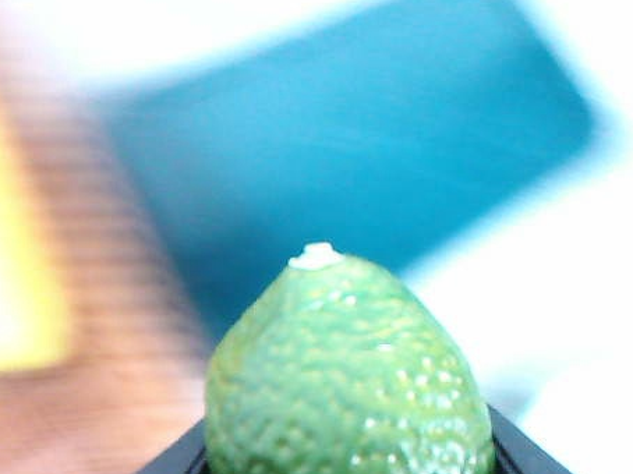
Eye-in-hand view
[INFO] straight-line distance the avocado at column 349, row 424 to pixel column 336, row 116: 278 mm
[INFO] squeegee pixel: not in view
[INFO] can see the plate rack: no
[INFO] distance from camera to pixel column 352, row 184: 334 mm
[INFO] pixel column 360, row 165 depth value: 339 mm
